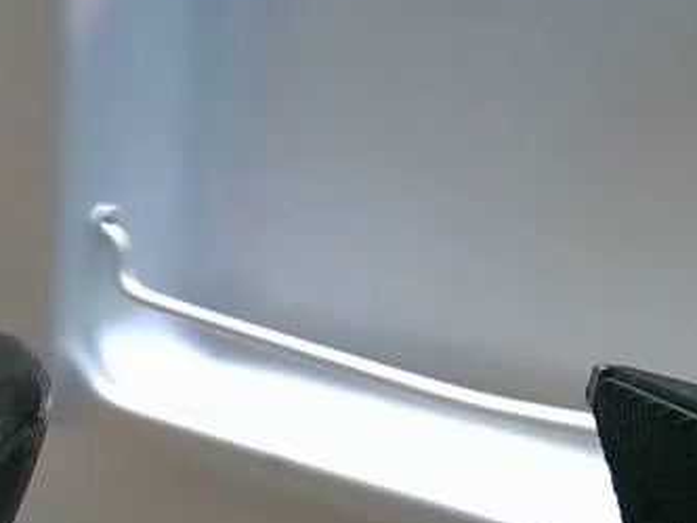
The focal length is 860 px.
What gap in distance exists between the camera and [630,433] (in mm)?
99

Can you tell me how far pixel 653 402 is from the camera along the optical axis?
0.093 meters

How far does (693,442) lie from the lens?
85mm

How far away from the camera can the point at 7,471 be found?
3.30 inches

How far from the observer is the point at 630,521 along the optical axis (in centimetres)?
9.8
